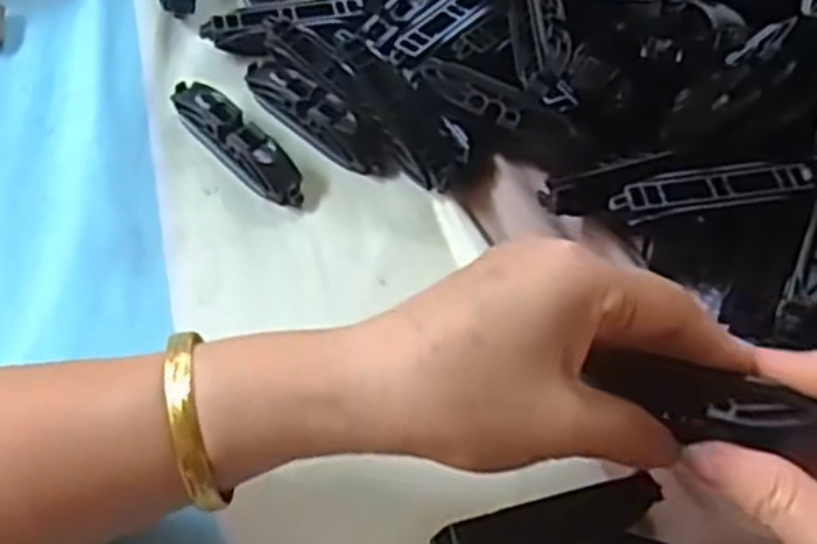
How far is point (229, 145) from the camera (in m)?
0.389
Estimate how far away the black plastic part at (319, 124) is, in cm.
40.9
